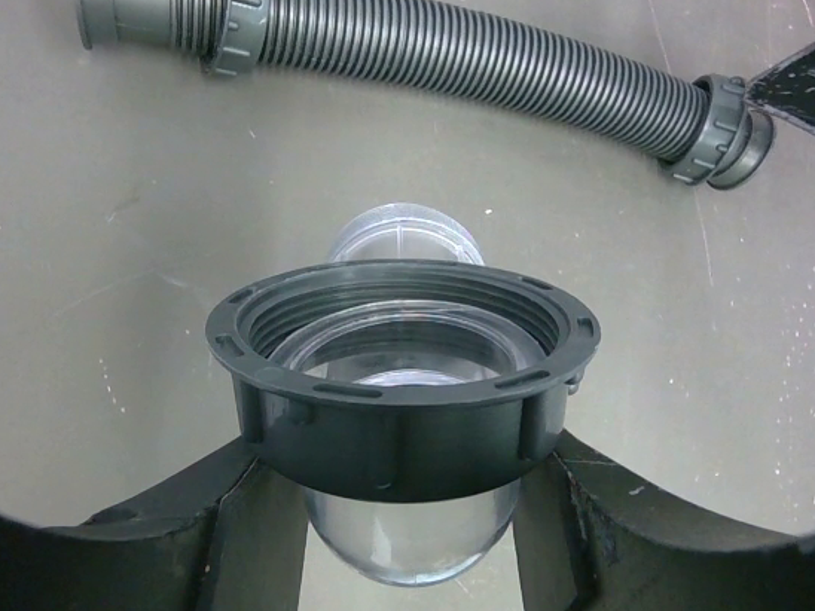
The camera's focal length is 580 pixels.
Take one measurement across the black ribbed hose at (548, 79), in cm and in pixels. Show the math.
Real size ~ 25.6 cm
Edge pixels: (269, 13), (703, 117)
Apparent size = sqrt((703 - 269)**2 + (117 - 13)**2) = 446 px
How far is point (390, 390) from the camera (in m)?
0.090
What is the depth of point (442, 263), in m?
0.147
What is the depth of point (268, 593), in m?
0.103
